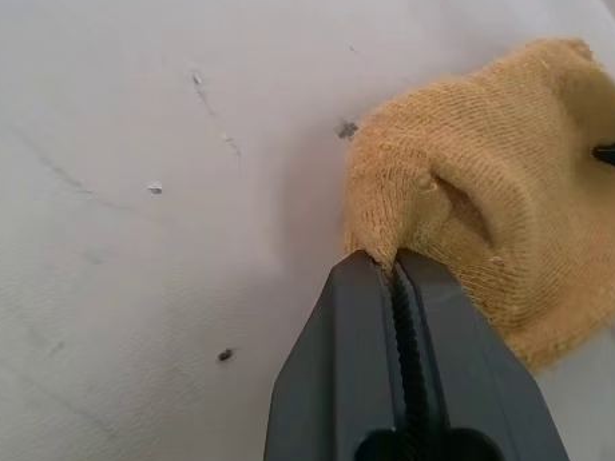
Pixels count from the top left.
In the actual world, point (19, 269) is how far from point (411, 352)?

5.6 cm

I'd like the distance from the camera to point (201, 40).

11.2 cm

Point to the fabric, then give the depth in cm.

(507, 197), 11.0 cm

